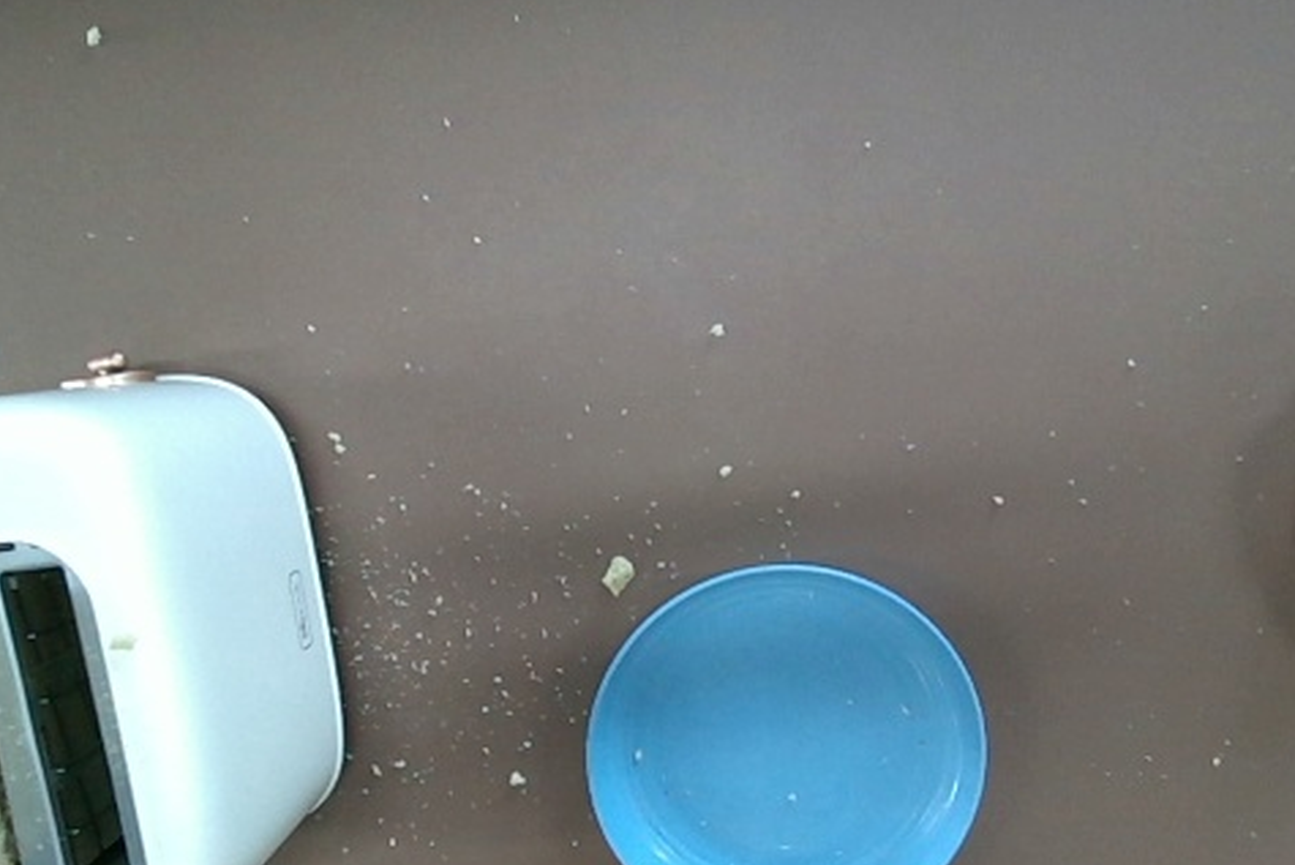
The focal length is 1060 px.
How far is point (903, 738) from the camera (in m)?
0.538
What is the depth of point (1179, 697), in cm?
54.1
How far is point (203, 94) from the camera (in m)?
0.506
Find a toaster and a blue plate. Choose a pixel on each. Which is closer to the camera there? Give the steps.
Toaster: pixel (107, 525), depth ≈ 37.4 cm
Blue plate: pixel (786, 724), depth ≈ 54.1 cm
Depths: 37.4 < 54.1
Closer to the camera: toaster
